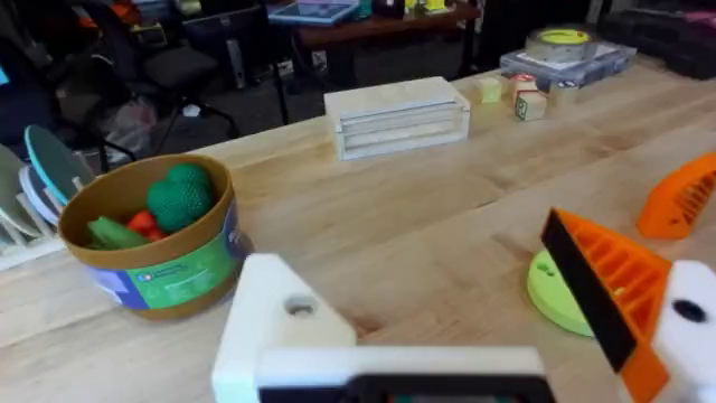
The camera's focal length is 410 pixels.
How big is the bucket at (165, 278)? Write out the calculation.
True span ≈ 15.4 cm
Edges: (134, 163), (172, 318)
Apparent span = √((172 − 134)² + (318 − 163)²) = 160 px
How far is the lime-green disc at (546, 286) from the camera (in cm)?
32.3
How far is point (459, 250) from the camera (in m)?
0.41
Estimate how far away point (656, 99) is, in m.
0.62
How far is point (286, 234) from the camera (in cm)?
44.3
